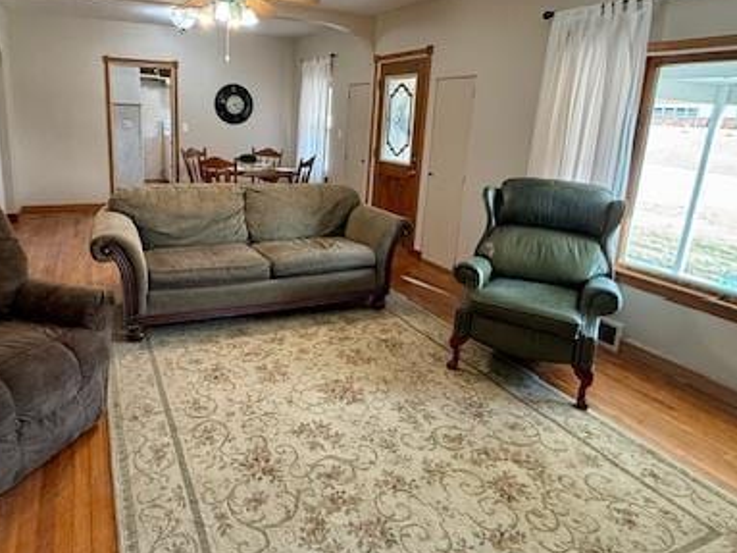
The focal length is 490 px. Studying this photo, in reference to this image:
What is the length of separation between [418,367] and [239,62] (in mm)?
5813

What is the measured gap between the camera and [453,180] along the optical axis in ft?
15.1

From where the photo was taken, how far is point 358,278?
3.62 metres

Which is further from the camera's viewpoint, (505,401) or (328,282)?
(328,282)

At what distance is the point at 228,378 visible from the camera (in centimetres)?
266

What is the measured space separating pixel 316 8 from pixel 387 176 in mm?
1953

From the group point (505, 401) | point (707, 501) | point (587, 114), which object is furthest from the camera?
point (587, 114)

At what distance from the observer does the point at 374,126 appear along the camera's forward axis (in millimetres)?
5531

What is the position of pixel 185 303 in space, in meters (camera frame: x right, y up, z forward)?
(-1.19, -0.16, 3.04)

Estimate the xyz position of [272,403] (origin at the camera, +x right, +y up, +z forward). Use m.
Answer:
(-0.50, -0.62, 2.49)

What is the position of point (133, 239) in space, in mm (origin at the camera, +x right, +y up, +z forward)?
(-1442, 231, 2798)

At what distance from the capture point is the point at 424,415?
2.55 meters

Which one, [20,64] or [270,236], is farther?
[20,64]

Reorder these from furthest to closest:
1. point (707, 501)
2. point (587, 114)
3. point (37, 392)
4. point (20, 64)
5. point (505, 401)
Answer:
point (20, 64), point (587, 114), point (505, 401), point (707, 501), point (37, 392)

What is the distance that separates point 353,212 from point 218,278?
1.35 m

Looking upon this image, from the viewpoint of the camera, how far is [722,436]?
2719mm

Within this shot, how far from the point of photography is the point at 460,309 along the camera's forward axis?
2950 mm

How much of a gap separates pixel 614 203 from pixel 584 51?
106 cm

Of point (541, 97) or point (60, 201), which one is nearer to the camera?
point (541, 97)

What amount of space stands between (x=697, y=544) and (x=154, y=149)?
8.36 m

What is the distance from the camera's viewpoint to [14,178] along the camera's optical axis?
568 cm

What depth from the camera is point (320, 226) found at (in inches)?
155

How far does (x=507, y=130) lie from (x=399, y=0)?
1.79 meters
